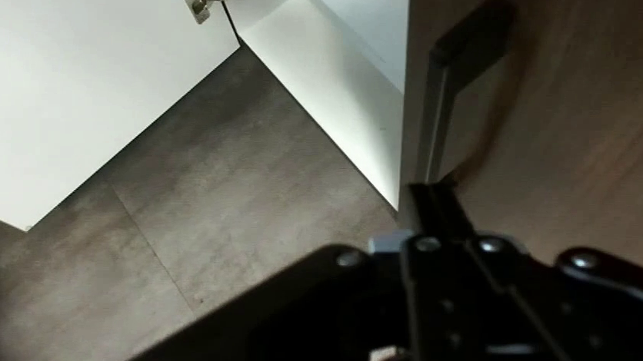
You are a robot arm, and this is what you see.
1. closer one? the surface at (124, 96) / the surface at (289, 169)
The surface at (124, 96), it seems.
2. What's the z-distance of the surface at (0, 267) from the camera?
The surface at (0, 267) sits about 847 mm away.
3. Please report the distance between the lens and the surface at (151, 31).
The camera is 676 mm from the surface at (151, 31).
4. Please tell me whether the surface at (278, 108) or the surface at (54, 174) is farther from the camera.
The surface at (278, 108), I'd say.
5. More than 400 mm between the camera and the surface at (328, 78)?
yes
6. From the surface at (0, 267), how far is the surface at (151, 31)?
Just about 447 mm.
